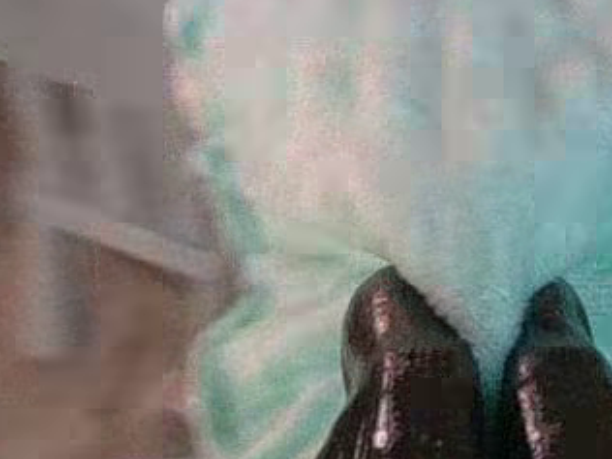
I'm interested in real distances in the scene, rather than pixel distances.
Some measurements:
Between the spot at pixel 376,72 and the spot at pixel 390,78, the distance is 0.3 centimeters.
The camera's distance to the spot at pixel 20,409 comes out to 101.6 centimeters.
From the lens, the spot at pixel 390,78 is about 11.5 centimeters away.
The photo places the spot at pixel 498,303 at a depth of 8.1 centimeters.
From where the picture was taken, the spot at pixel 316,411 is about 10.2 centimeters away.
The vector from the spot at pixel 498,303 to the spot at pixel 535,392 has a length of 1.4 centimeters.
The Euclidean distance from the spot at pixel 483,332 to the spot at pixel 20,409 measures 102.8 centimeters.
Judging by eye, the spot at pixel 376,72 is 11.7 centimeters from the camera.
